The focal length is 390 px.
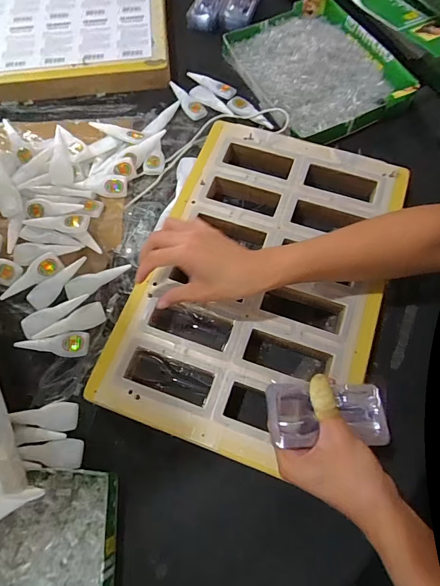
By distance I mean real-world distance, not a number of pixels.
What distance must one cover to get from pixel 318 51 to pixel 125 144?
34.7cm

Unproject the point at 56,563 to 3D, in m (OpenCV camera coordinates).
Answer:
(-0.157, 0.261, 0.371)

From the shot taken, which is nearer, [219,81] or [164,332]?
[164,332]

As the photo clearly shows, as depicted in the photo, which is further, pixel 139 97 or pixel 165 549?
pixel 139 97

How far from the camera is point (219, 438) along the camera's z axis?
389mm

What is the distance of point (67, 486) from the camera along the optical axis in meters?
0.398

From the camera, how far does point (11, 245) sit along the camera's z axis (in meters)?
0.504

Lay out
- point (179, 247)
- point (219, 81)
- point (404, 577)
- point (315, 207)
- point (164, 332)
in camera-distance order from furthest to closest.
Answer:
point (219, 81), point (315, 207), point (164, 332), point (179, 247), point (404, 577)

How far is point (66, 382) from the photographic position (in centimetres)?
45.0

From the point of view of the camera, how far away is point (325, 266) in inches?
15.19

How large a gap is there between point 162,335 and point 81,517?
199 millimetres

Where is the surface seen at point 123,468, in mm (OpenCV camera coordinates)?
(-103, 188, 411)

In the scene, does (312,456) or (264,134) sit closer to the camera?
(312,456)

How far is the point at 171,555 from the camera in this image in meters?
0.387

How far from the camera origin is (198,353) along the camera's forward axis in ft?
1.386

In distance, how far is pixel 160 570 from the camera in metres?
0.379

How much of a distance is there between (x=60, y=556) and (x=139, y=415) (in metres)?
0.148

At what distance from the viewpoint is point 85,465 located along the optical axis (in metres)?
0.412

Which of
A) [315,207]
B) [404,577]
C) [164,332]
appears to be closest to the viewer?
[404,577]

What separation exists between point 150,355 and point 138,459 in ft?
0.367

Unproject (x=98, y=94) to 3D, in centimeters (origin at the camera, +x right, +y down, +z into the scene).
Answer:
(-19.9, -32.4, 63.0)

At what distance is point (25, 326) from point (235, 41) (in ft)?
1.829

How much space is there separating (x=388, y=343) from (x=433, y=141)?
35.3cm
